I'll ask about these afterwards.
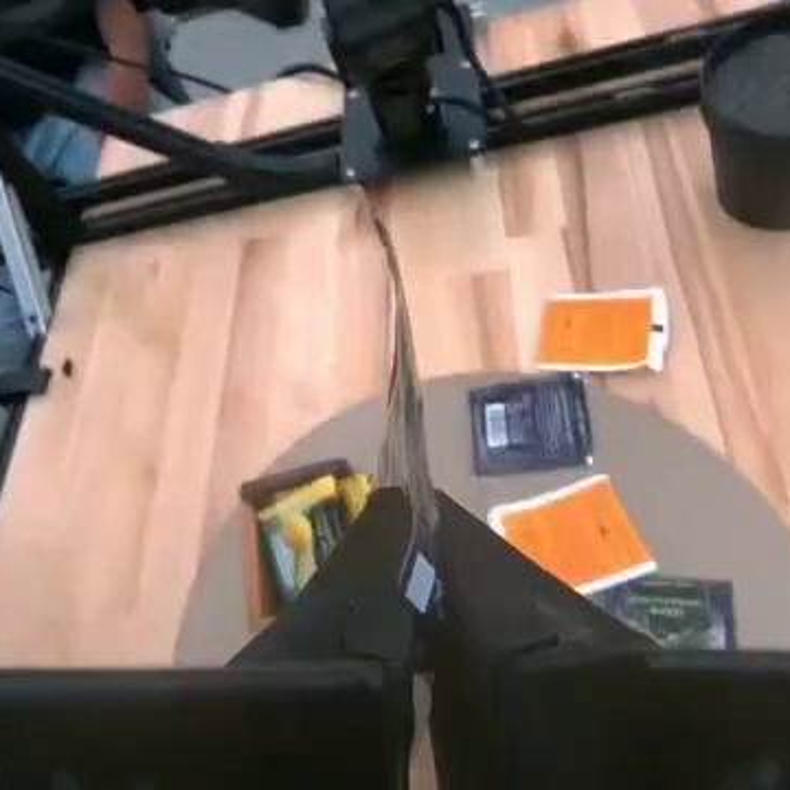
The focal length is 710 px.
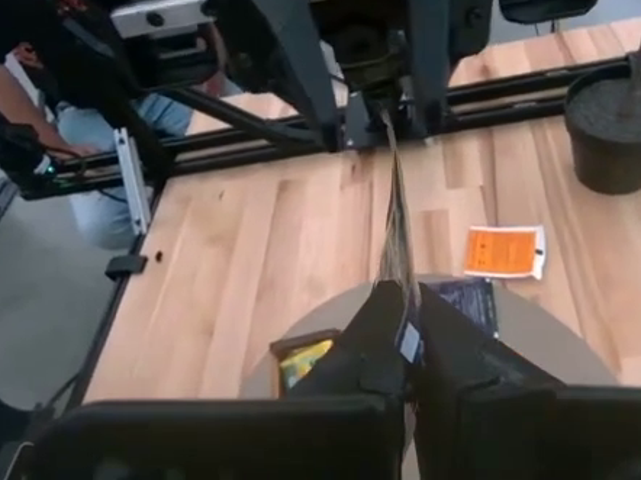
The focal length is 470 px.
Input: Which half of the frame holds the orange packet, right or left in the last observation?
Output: right
